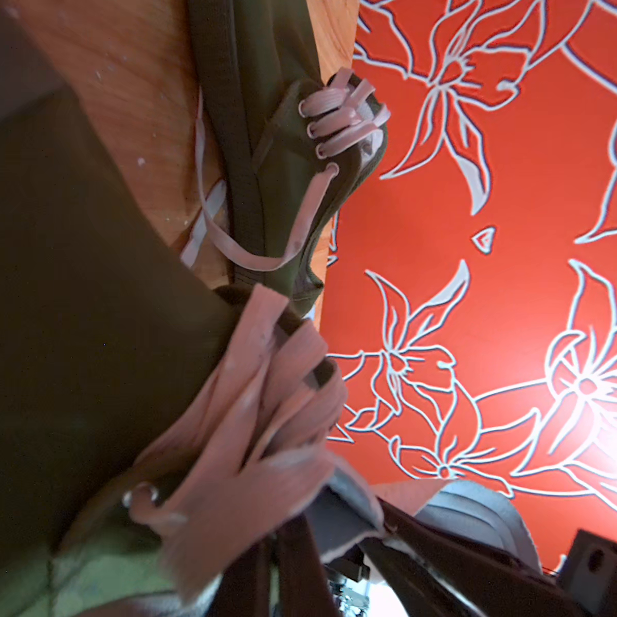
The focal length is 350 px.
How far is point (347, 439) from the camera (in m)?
0.771
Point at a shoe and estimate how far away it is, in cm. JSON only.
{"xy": [296, 129], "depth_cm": 19.6}
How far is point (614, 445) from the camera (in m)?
0.589
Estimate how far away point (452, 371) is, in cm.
66.0
